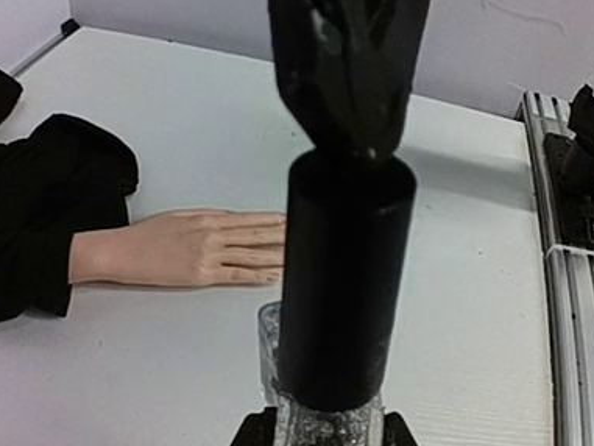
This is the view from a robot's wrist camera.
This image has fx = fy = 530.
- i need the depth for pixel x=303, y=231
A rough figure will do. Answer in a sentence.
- Pixel x=303, y=231 appears at a camera distance of 63mm.
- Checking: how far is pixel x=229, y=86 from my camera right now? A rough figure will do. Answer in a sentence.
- From where the picture was taken, pixel x=229, y=86 is about 683mm away.
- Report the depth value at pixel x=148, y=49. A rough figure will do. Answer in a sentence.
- In this image, the depth of pixel x=148, y=49 is roughly 741mm.
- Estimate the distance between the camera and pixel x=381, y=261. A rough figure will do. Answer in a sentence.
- The estimated depth of pixel x=381, y=261 from the camera is 62mm.
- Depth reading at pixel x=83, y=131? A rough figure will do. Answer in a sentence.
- The camera depth at pixel x=83, y=131 is 541mm.
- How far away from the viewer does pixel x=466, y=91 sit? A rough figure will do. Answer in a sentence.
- From the lens, pixel x=466, y=91 is about 728mm away.
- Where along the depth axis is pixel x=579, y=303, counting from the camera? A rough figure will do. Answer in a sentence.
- From where the picture was taken, pixel x=579, y=303 is about 461mm away.
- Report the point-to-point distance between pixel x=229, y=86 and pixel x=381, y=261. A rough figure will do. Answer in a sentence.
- Taking depth into account, pixel x=229, y=86 and pixel x=381, y=261 are 655mm apart.
